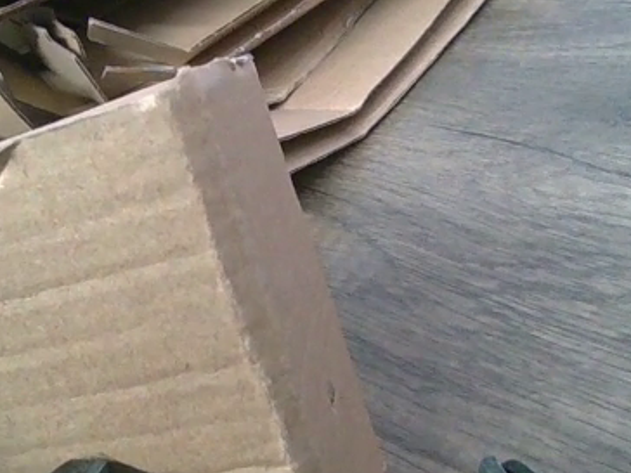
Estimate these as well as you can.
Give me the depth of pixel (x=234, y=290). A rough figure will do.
8 centimeters

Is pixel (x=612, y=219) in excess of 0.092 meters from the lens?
yep

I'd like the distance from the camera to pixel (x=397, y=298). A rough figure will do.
19 centimeters

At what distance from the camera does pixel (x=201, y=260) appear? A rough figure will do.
8 centimeters

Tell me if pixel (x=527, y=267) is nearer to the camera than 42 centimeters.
yep

